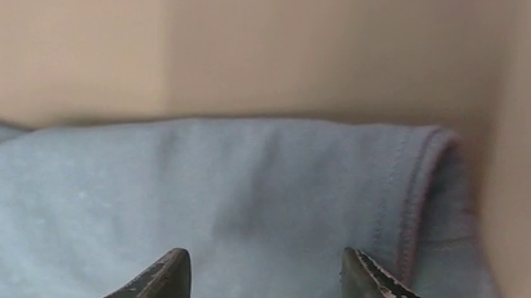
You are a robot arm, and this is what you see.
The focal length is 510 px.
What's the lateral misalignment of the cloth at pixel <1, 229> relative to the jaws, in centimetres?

Left: 11 centimetres

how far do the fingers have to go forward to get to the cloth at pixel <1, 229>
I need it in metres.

0.04 metres

